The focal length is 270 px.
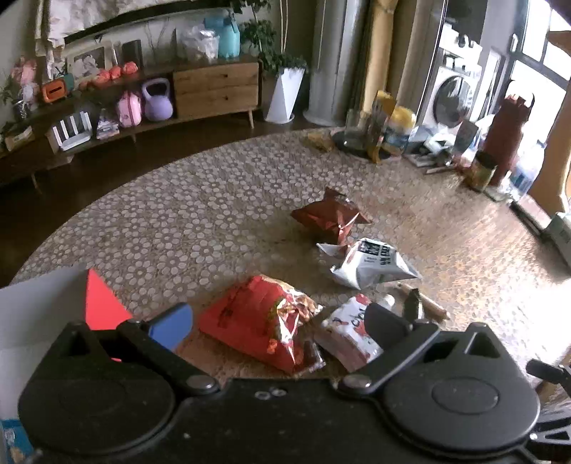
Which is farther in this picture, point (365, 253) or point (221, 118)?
point (221, 118)

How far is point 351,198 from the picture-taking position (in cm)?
44.4

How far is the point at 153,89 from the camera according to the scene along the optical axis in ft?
3.978

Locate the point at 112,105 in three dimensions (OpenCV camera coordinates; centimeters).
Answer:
(-102.7, -84.5, 123.0)

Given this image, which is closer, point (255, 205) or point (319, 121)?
point (255, 205)

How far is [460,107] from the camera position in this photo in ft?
5.383

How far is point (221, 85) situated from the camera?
131.1 centimetres

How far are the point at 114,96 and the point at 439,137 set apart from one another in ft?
5.482

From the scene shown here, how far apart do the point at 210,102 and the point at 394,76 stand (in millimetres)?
1157

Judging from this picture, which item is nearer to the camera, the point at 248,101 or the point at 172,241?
the point at 172,241

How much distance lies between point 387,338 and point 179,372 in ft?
0.284

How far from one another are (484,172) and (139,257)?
706mm

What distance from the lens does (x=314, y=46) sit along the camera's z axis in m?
1.375

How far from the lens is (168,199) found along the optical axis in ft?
1.363

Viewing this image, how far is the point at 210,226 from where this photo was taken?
15.02 inches

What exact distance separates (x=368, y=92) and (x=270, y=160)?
1343mm

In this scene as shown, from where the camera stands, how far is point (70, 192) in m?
1.154

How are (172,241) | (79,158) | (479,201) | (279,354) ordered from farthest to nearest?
(79,158)
(479,201)
(172,241)
(279,354)

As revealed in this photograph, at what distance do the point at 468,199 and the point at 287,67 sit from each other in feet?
4.420

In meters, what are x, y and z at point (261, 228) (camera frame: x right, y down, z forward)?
(-0.027, -0.022, 0.384)

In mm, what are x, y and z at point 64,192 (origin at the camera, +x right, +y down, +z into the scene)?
(-1256, -297, 1147)

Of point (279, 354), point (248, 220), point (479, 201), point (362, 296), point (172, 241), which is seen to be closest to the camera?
point (279, 354)

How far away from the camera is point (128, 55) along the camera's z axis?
1.113 m
